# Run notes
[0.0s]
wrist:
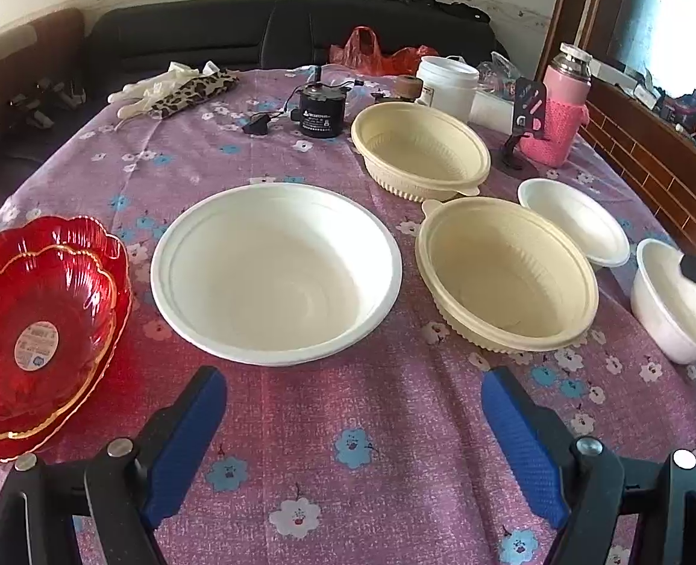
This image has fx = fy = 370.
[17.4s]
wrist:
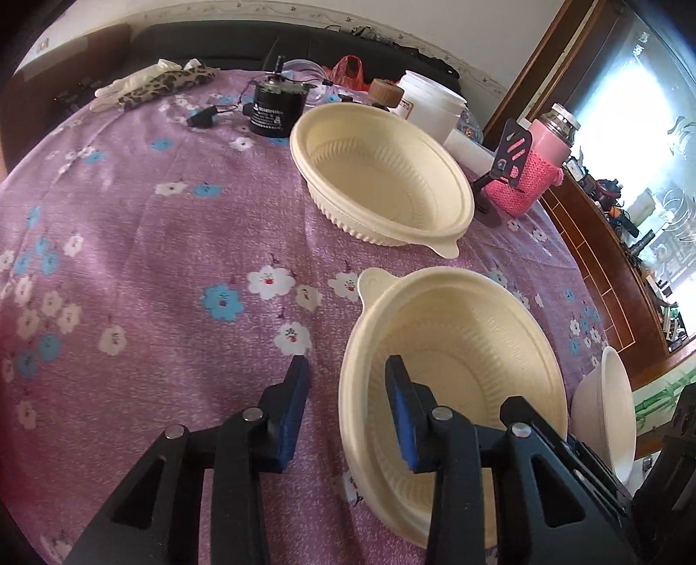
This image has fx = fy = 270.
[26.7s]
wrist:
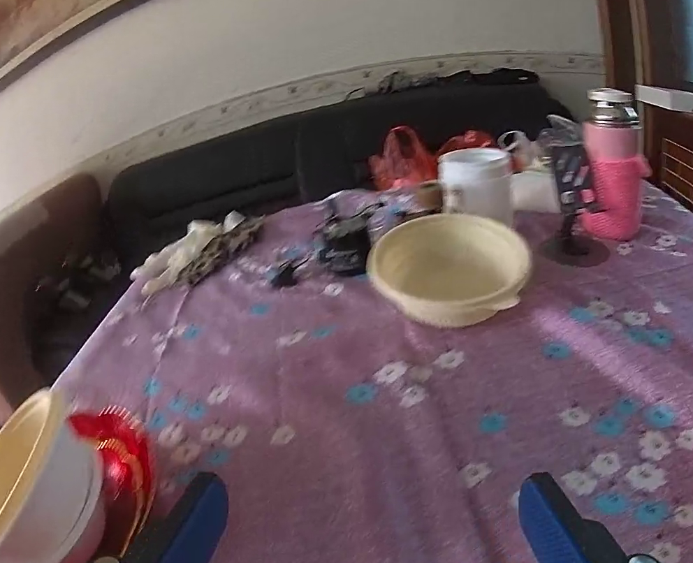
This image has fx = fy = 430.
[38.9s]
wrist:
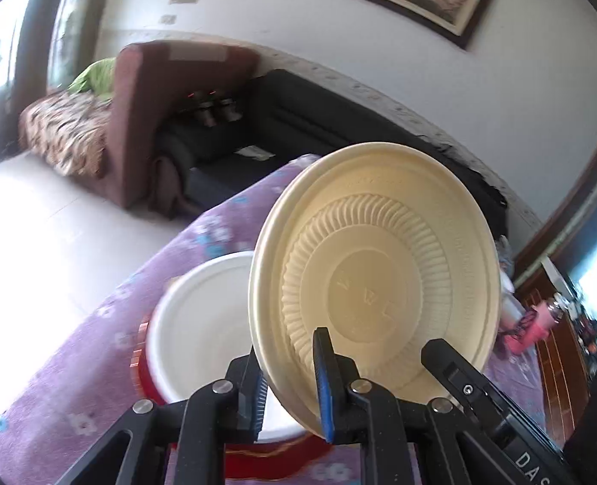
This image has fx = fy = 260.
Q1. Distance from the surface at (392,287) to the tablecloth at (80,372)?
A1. The 3D distance between the tablecloth at (80,372) and the surface at (392,287) comes to 27.5 cm.

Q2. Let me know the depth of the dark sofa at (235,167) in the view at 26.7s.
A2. In camera coordinates, the dark sofa at (235,167) in the view at 26.7s has a depth of 154.9 cm.

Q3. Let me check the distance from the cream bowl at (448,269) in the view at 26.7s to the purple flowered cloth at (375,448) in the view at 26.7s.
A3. Measured in 3D, the distance from the cream bowl at (448,269) in the view at 26.7s to the purple flowered cloth at (375,448) in the view at 26.7s is 22.4 cm.

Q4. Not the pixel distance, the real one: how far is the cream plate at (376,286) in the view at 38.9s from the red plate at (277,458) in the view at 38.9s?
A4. The estimated distance from the red plate at (277,458) in the view at 38.9s to the cream plate at (376,286) in the view at 38.9s is 16.4 cm.

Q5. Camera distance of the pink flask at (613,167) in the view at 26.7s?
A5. Measured from the camera, the pink flask at (613,167) in the view at 26.7s is 41.6 cm away.

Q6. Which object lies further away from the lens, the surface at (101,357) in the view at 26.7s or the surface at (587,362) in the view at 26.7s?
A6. Comparing the surface at (587,362) in the view at 26.7s and the surface at (101,357) in the view at 26.7s, the more distant object is the surface at (101,357) in the view at 26.7s.

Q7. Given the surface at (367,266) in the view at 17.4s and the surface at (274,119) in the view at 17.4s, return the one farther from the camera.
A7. Between the surface at (367,266) in the view at 17.4s and the surface at (274,119) in the view at 17.4s, the greater distance from the camera belongs to the surface at (274,119) in the view at 17.4s.

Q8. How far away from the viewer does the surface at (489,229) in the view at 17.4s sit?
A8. The surface at (489,229) in the view at 17.4s appears at a camera distance of 28.0 cm.

